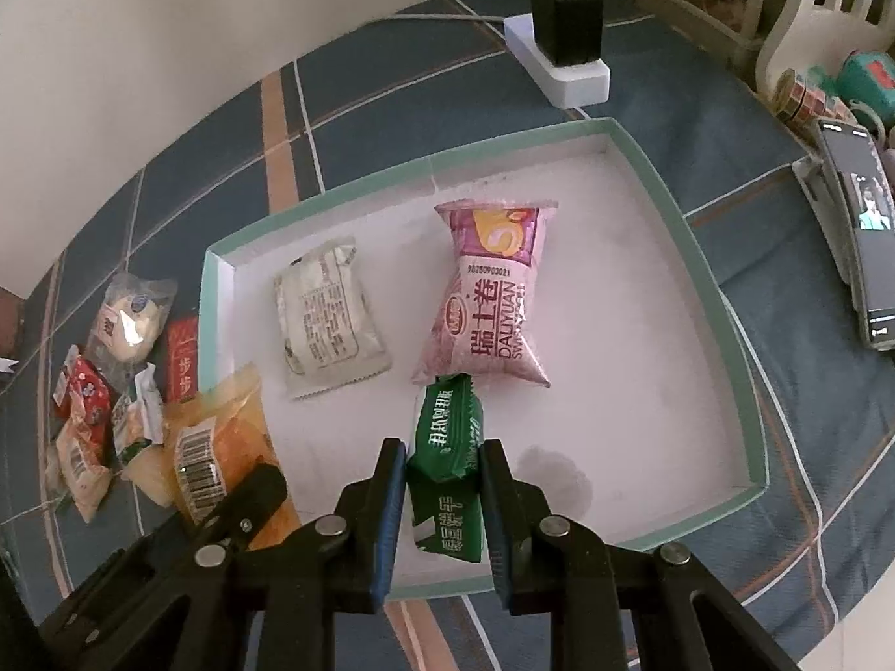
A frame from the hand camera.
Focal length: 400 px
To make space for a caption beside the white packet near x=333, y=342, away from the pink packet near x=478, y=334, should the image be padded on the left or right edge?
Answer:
left
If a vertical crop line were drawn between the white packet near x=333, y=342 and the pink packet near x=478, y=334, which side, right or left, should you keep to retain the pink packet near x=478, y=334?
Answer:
right
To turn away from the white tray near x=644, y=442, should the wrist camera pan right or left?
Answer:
left
